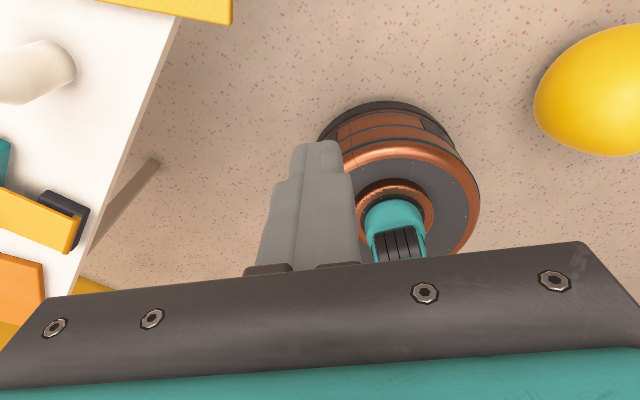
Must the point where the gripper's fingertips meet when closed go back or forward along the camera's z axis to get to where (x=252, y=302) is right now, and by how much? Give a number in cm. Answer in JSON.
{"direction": "back", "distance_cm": 8.8}

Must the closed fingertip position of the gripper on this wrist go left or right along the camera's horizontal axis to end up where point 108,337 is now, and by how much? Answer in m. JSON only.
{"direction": "left", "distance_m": 0.039}

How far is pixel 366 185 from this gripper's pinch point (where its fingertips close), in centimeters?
93.7

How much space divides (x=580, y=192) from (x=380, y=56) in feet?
3.74

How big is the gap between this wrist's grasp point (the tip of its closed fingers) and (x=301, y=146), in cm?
1.3

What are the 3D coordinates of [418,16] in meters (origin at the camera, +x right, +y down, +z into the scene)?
(0.342, -0.636, 1.188)

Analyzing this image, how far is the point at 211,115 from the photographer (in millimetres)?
1425

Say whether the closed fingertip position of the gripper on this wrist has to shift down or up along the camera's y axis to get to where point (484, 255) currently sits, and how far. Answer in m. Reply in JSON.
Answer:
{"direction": "down", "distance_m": 0.027}

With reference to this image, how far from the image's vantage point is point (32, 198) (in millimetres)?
721

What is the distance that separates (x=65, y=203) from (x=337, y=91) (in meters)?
0.98

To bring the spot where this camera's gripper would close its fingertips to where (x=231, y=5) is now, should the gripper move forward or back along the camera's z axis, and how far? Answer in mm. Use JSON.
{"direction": "forward", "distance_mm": 335}

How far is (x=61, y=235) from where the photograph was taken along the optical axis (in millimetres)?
719

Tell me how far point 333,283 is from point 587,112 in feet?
4.20

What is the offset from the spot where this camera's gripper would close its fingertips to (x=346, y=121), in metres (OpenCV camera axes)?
(0.098, -0.271, 1.104)

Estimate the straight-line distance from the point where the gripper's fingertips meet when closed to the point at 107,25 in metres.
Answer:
0.55

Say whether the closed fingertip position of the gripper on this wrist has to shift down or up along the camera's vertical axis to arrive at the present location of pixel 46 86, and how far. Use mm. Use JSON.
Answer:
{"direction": "up", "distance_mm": 151}

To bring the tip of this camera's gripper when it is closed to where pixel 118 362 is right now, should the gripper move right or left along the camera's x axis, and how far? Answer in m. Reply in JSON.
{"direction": "left", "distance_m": 0.034}

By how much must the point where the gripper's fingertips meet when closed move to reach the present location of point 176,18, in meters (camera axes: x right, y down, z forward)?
(-0.216, -0.257, 0.366)

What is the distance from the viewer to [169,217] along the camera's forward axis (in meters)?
1.75

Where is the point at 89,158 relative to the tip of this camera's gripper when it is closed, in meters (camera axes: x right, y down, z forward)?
(-0.444, -0.063, 0.508)
